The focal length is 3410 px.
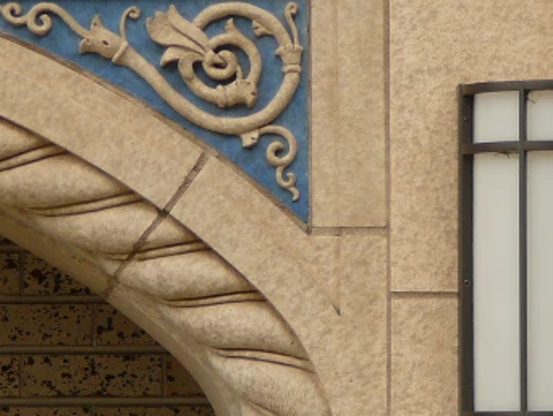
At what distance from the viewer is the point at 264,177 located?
7.26 m

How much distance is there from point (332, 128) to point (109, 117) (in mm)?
486

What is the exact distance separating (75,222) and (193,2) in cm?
54

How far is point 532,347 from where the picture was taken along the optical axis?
22.6ft

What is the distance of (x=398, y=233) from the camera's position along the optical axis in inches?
284

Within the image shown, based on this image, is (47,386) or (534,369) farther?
(47,386)

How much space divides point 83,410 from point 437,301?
7.77 feet

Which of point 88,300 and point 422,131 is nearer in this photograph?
point 422,131

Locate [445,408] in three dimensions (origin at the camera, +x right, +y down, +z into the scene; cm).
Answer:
(36, 42, 717)

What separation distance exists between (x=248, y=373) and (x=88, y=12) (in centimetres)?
84

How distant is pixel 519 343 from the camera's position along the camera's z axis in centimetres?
688

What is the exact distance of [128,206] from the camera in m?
7.20

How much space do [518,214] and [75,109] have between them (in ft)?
3.16

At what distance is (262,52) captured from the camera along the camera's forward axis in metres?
7.28

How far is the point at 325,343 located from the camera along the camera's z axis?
23.7 feet

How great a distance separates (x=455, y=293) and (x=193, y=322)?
560mm

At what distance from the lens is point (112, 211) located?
7.19m

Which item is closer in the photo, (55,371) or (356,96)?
(356,96)

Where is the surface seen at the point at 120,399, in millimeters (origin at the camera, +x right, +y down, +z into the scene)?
(-431, 527, 9397)

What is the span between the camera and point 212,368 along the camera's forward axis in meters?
7.32

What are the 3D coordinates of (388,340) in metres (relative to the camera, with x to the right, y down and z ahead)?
(0.24, 0.28, 7.22)
